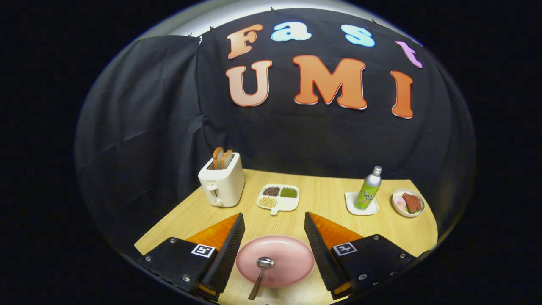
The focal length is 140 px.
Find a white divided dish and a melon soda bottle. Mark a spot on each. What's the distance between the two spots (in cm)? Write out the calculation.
White divided dish: pixel (286, 203), depth: about 49.4 cm
Melon soda bottle: pixel (371, 183), depth: about 35.4 cm
Gap in the image plane: about 28.0 cm
Depth gap = 49.4 - 35.4 = 14.0 cm
Total distance = sqrt(gap in the image plane^2 + depth gap^2) = sqrt(28.0^2 + 14.0^2) = 31.3 cm
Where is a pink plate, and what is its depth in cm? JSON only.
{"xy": [288, 251], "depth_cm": 29.5}
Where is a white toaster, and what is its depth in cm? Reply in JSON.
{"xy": [222, 181], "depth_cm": 42.3}
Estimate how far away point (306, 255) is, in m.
0.268
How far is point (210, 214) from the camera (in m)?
0.443
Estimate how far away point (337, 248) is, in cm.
6.3
